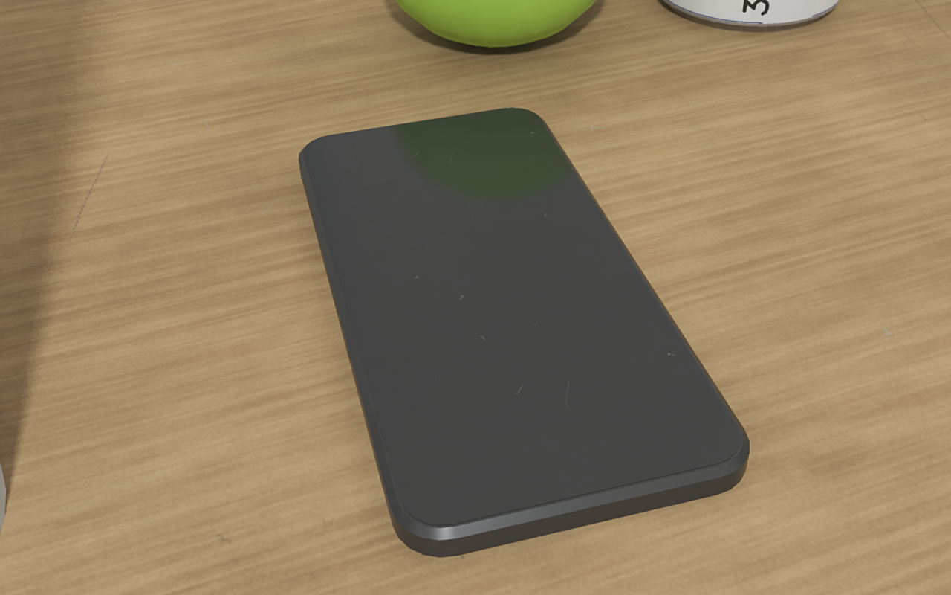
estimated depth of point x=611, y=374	9 inches
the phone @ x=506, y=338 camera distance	9 inches
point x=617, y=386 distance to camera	9 inches
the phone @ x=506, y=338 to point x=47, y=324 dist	4 inches
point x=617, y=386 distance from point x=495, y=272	2 inches
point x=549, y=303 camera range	9 inches
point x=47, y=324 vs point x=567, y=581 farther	point x=47, y=324
